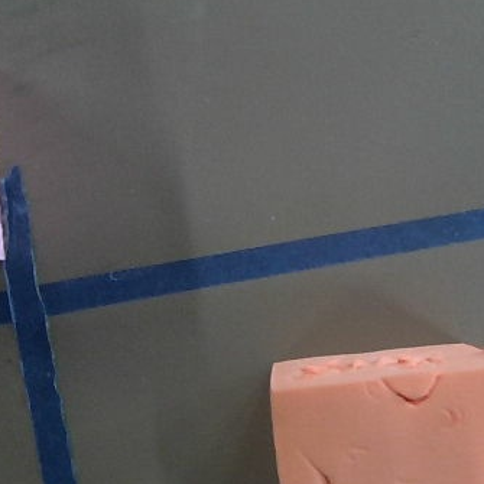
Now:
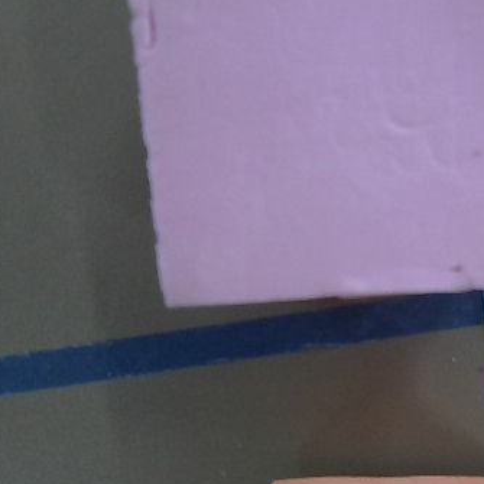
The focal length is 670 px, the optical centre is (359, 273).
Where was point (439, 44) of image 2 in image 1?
out of view
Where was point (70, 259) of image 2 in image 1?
out of view
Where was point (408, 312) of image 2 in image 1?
out of view
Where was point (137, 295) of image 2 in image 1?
out of view
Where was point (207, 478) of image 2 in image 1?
out of view
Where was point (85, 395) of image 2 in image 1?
out of view
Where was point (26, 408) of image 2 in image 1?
out of view
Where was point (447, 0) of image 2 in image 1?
out of view
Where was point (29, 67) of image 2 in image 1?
out of view
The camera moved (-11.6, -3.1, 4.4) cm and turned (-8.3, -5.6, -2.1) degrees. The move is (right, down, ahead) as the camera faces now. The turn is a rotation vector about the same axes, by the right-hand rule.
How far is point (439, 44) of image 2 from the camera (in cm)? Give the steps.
Same point in image 1: out of view, so can't triangulate
Estimated depth ≈ 10.1 cm
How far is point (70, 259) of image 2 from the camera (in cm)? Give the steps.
Same point in image 1: out of view, so can't triangulate
Estimated depth ≈ 16.3 cm
